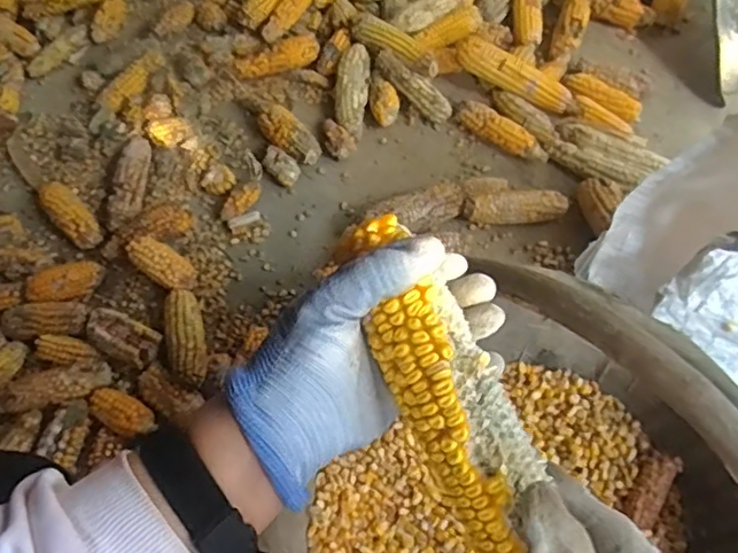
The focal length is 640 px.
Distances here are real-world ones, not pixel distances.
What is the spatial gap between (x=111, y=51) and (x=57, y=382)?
62.1 cm

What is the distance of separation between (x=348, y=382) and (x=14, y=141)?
0.92m

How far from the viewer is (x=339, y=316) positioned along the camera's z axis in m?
0.29

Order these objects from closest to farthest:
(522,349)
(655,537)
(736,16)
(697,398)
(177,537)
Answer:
(177,537) → (697,398) → (655,537) → (522,349) → (736,16)

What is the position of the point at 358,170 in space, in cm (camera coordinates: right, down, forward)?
(-1.6, -15.6, 94.2)

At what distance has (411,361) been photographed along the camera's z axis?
0.30 meters

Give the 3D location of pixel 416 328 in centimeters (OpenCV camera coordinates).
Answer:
(2.2, 2.4, 30.0)

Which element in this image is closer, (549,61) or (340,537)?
(340,537)

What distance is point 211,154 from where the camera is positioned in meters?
0.95

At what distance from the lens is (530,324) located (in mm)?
674

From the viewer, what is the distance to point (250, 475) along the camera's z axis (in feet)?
0.93

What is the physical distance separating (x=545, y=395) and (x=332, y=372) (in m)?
0.45

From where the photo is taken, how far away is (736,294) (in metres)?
0.72

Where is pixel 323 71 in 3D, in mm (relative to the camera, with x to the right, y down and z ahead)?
(-72, -319, 997)

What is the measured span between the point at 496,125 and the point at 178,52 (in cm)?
55.3

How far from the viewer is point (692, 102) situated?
3.369ft

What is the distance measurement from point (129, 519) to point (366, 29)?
0.88 m

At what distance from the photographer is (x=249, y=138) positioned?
96.7 cm

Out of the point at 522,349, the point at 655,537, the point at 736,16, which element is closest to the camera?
the point at 655,537

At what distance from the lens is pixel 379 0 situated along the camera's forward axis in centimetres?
104.4

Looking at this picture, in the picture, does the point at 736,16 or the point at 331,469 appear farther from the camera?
the point at 736,16

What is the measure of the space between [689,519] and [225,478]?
528mm

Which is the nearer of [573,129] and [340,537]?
[340,537]
